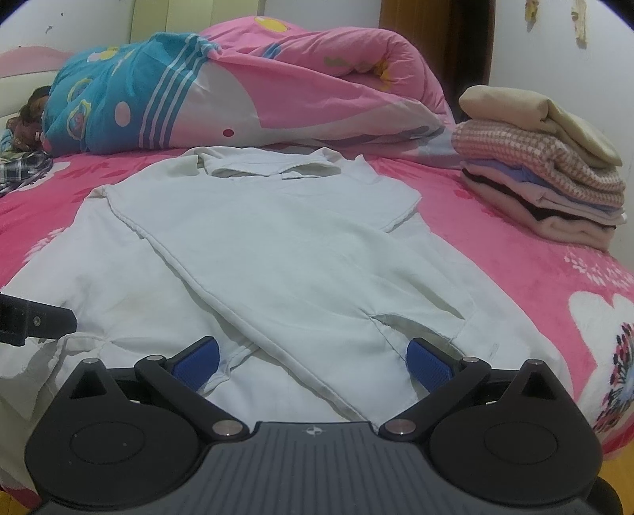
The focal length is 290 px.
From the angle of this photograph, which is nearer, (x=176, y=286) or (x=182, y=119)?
(x=176, y=286)

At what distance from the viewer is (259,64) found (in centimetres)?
41.5

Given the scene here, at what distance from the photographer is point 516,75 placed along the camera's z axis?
3.730ft

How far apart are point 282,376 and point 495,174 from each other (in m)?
0.464

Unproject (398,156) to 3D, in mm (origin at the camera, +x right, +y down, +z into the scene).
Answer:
(176, -244, 571)

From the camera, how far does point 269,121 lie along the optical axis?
478 millimetres

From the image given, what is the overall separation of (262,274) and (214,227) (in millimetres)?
74

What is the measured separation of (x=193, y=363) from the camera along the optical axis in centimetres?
10.1

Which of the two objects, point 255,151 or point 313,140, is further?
point 313,140

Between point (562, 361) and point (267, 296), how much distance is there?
0.187m

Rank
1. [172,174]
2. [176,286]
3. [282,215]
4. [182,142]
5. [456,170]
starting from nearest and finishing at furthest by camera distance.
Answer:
[176,286]
[282,215]
[172,174]
[182,142]
[456,170]

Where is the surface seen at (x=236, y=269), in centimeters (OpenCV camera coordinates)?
(-4.7, -0.2, 17.4)

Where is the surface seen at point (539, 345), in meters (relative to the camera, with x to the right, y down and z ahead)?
(0.135, 0.044, 0.137)

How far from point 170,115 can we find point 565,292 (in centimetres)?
65.2

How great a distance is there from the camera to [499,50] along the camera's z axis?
122.1cm

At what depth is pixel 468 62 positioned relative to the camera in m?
1.659

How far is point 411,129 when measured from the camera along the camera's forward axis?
22.04 inches

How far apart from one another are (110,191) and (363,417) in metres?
0.354

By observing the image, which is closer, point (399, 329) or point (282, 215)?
point (399, 329)

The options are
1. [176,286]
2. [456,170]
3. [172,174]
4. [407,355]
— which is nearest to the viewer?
[407,355]

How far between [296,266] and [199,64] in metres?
0.495

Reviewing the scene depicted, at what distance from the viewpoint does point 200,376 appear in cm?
10.7

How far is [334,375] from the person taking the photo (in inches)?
4.93
